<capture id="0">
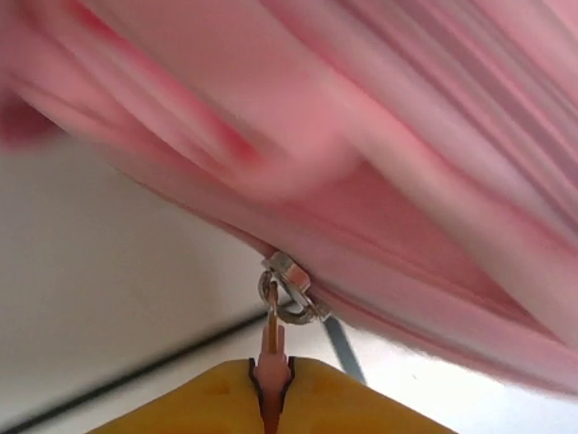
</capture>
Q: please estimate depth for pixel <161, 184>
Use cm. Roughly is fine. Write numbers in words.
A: ten centimetres
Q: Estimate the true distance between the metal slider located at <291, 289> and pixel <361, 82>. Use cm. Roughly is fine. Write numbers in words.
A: four centimetres
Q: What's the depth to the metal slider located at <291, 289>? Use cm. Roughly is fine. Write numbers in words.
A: eleven centimetres
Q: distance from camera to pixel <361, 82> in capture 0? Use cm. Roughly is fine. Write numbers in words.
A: ten centimetres
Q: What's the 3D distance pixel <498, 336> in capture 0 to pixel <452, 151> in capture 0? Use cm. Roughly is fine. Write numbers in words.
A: four centimetres
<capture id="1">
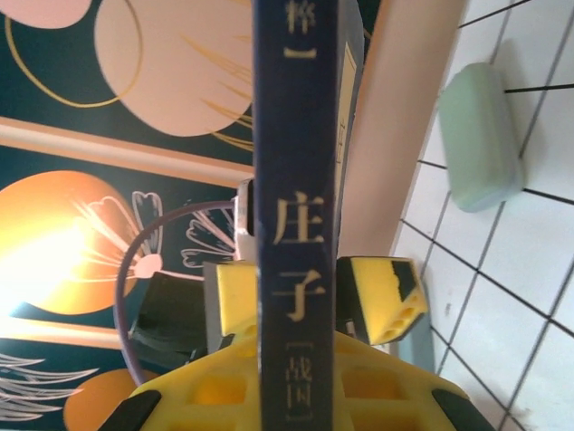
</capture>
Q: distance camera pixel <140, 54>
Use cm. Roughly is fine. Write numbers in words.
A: fifty-four centimetres
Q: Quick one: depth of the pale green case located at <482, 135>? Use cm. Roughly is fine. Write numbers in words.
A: thirty-seven centimetres
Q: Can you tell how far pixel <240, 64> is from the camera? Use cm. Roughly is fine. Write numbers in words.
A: fifty-six centimetres
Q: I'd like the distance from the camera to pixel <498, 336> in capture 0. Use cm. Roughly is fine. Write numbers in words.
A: eleven centimetres
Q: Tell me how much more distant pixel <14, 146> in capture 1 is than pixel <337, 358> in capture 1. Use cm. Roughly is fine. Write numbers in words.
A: forty-eight centimetres
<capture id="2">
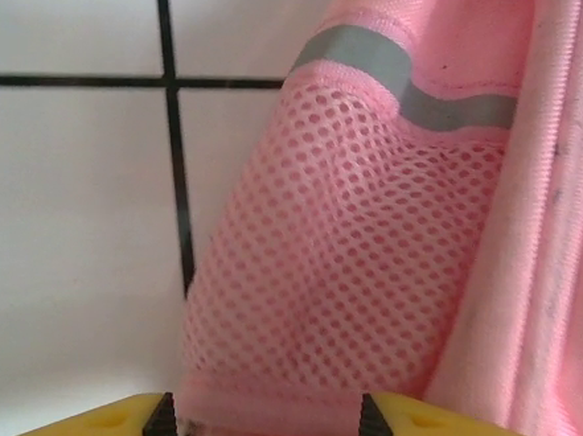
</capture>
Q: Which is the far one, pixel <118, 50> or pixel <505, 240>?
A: pixel <118, 50>
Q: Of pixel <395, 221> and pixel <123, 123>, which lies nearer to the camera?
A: pixel <395, 221>
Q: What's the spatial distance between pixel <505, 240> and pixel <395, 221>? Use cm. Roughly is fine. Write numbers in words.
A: two centimetres
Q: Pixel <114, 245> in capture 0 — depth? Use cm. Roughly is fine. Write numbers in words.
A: eleven centimetres
